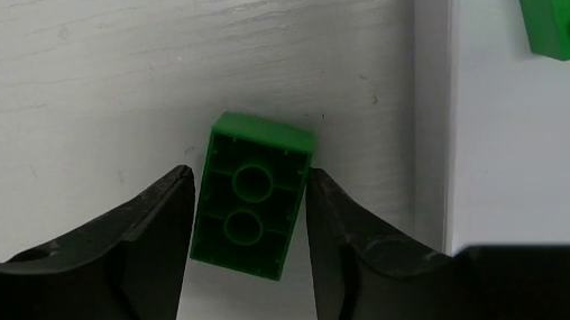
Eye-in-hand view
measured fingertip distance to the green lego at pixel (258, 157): 13mm
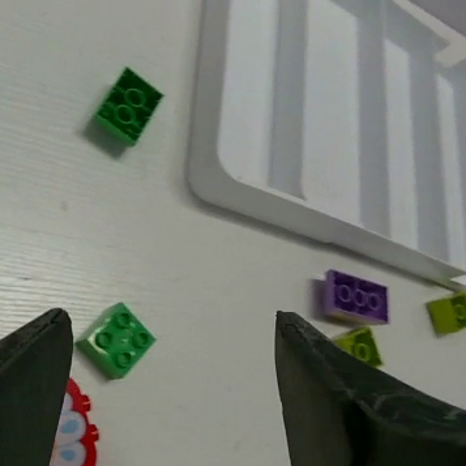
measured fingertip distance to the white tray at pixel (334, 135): 365mm
